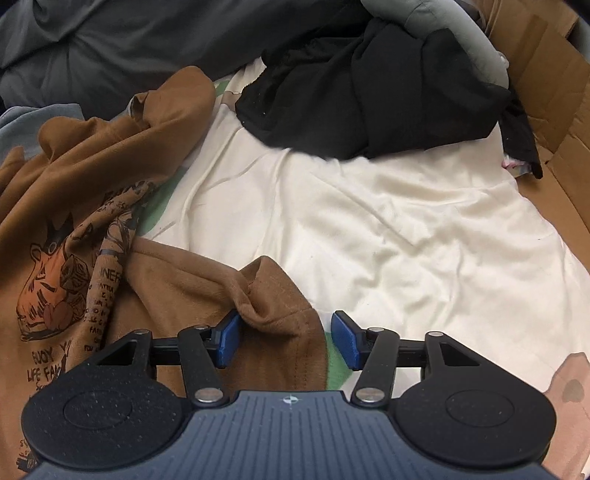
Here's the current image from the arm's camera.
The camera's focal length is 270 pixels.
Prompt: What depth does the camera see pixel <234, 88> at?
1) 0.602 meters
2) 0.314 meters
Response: 2) 0.314 meters

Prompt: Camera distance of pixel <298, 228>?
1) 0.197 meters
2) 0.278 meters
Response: 1) 0.197 meters

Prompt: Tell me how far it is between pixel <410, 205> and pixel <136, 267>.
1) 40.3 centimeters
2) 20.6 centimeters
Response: 2) 20.6 centimeters

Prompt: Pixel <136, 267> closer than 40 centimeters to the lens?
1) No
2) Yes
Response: 2) Yes

